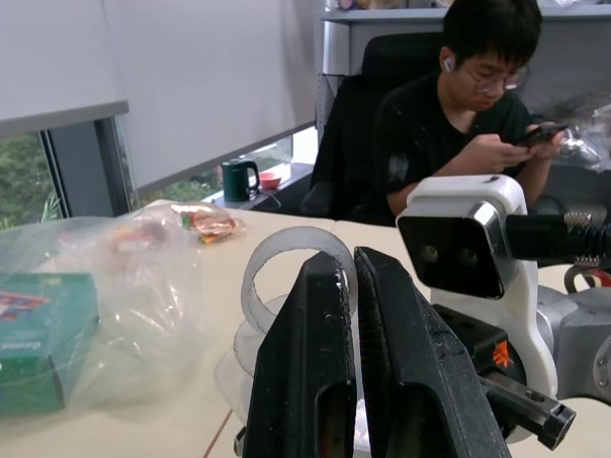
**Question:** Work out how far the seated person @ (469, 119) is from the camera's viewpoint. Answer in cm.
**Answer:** 93 centimetres

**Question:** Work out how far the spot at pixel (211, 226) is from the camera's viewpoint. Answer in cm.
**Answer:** 63 centimetres

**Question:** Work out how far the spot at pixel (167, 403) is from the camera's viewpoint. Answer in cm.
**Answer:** 35 centimetres

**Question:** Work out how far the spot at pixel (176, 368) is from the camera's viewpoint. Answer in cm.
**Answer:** 38 centimetres

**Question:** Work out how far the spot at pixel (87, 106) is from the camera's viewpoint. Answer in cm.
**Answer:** 83 centimetres

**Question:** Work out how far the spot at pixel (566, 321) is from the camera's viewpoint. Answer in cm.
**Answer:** 20 centimetres

